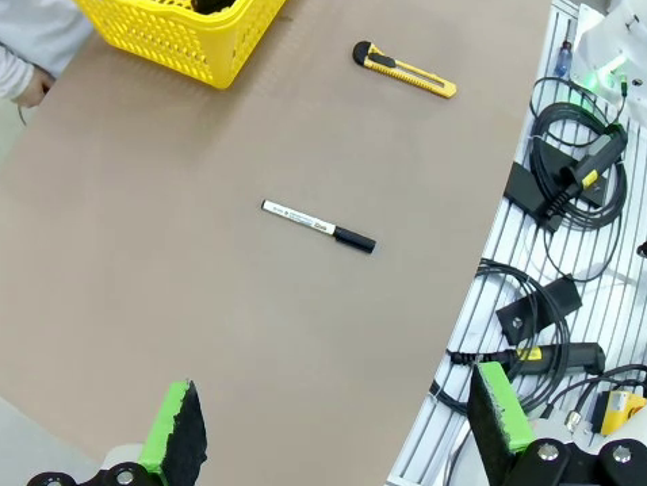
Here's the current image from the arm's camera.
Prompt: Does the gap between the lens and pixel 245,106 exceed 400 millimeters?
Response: yes

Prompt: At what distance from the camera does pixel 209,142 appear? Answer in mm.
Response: 570 millimeters

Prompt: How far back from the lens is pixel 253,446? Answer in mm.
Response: 502 millimeters

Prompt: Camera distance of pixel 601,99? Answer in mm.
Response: 825 millimeters

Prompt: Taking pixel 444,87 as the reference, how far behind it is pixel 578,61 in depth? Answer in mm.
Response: 216 millimeters

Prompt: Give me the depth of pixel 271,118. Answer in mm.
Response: 585 millimeters

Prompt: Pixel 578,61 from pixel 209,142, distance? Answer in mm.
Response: 735 millimeters

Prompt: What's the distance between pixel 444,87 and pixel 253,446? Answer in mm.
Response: 503 millimeters

